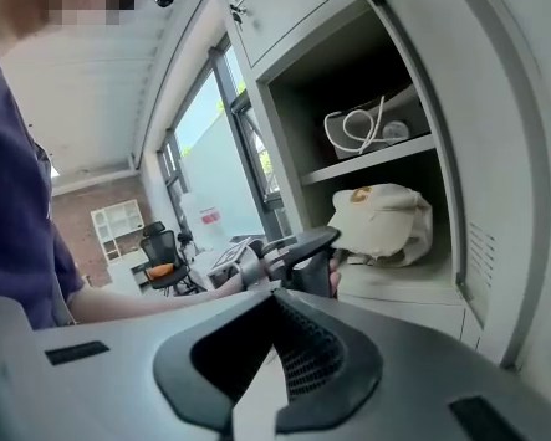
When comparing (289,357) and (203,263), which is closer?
(289,357)

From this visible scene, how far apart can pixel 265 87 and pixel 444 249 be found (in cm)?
46.4

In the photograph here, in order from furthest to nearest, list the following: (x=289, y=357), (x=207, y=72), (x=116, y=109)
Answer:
(x=116, y=109), (x=207, y=72), (x=289, y=357)

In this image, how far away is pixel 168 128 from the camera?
2427mm

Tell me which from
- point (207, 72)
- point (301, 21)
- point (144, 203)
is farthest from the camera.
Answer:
point (144, 203)

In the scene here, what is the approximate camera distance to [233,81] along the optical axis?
1334mm

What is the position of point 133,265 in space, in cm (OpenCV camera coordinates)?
(-273.5, 93.6, 315.3)

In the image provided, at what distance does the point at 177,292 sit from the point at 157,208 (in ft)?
5.30

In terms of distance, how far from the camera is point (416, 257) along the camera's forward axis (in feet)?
0.91

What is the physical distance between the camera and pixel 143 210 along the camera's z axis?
3.46 metres

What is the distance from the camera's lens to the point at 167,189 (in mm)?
3224

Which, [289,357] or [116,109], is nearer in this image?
[289,357]

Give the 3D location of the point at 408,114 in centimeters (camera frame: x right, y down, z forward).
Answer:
(31.8, -24.1, 34.7)

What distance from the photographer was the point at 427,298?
0.752 ft

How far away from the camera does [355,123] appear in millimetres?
288

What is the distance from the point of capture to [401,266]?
0.29 metres

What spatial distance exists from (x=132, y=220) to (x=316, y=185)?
4.19 metres

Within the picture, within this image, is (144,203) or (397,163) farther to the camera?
(144,203)

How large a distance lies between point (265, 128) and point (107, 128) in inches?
128.08

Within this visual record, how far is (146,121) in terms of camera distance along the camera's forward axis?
2.12 meters

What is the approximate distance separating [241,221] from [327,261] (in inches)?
66.99

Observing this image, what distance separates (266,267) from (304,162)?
0.23 metres

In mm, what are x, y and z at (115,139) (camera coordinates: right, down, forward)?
(-2733, -1289, 2415)
